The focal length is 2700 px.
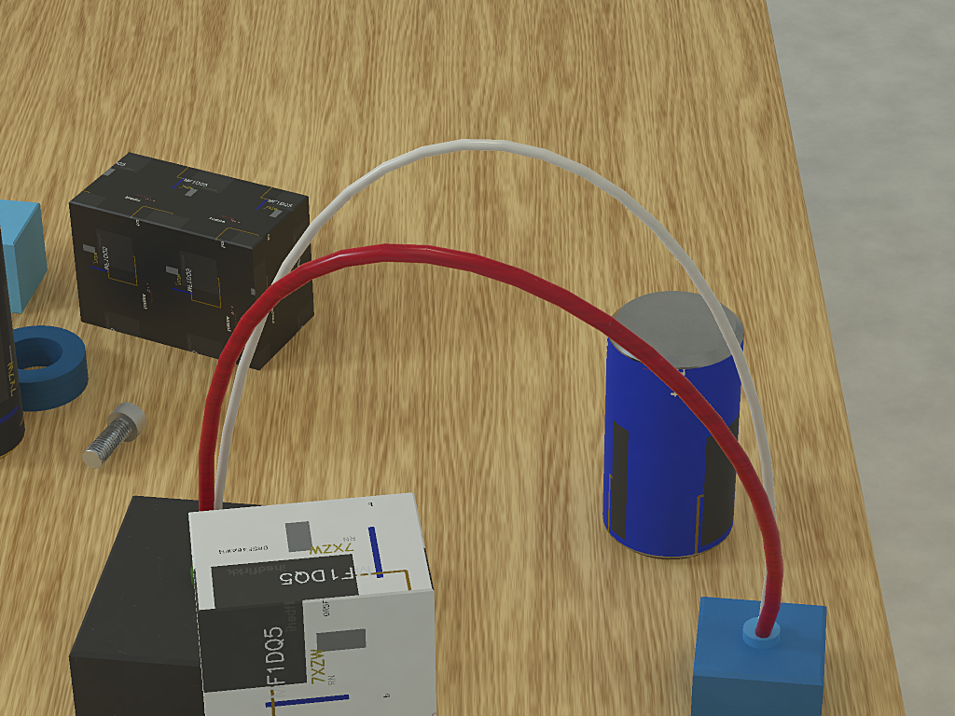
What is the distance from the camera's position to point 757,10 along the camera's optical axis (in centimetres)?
185.6

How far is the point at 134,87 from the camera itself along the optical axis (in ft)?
5.803

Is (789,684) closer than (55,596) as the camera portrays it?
Yes

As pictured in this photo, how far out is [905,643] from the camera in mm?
2290

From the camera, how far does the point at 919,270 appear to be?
2.790m

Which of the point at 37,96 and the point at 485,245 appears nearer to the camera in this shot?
the point at 485,245

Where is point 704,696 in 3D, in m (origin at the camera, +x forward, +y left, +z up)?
(1.234, -0.104, -0.155)

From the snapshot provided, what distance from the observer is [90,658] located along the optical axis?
1227mm

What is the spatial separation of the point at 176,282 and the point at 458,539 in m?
0.238

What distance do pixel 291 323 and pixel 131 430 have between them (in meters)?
0.128

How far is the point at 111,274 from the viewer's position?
150.2cm

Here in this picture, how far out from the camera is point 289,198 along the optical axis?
148.9 cm

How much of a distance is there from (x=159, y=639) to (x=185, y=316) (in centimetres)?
30.0

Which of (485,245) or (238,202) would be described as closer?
(238,202)

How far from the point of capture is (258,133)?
5.626ft

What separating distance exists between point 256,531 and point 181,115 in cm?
68.0

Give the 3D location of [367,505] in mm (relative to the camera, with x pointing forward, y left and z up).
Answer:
(1117, 45, -61)

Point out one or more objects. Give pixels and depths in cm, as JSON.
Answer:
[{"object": "box", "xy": [186, 255], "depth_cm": 146.9}, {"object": "can", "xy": [660, 436], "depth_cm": 130.1}]
